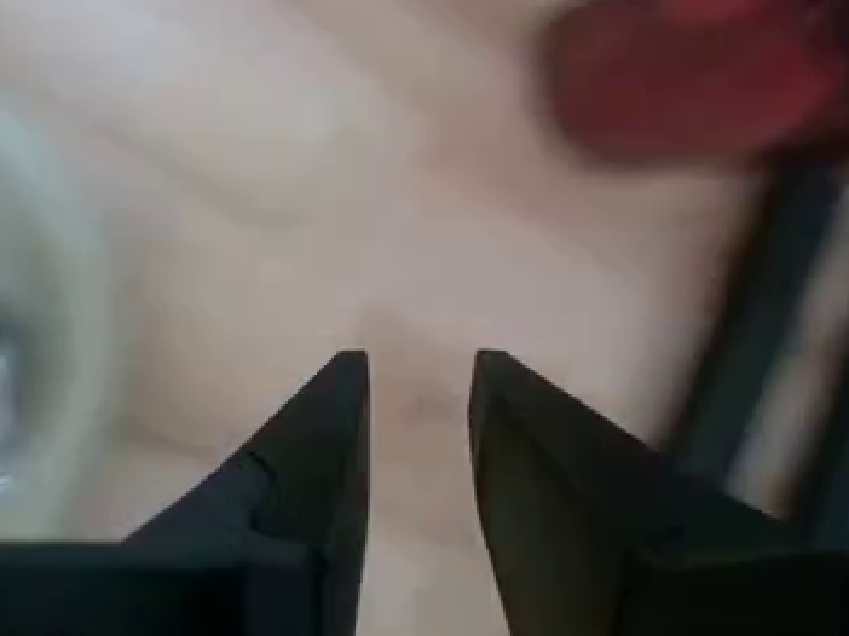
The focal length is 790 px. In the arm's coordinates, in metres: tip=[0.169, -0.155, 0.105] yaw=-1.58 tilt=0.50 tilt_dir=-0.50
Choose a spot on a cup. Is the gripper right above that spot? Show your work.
Cup: at (772, 10)
Spot straight below the gripper: (277, 353)
Offset right in the image ≈ 0.090 m
Offset up in the image ≈ 0.075 m
Image right, in the arm's axes = (cos(yaw), sin(yaw)) = (cos(-1.58), sin(-1.58)) = (-0.009, -1.000)
Image up, in the arm's axes = (-sin(yaw), cos(yaw)) = (1.000, -0.009)
Move = offset right · image right + offset up · image up = 0.090 · (-0.009, -1.000) + 0.075 · (1.000, -0.009) = (0.074, -0.091) m
New position = tip + move = (0.169, -0.155) + (0.074, -0.091) = (0.243, -0.246) m
Length of the move = √(0.074² + (-0.091)²) = 0.117 m
Lined up (within 0.02 m)? 0.117 ≥ 0.02, so no
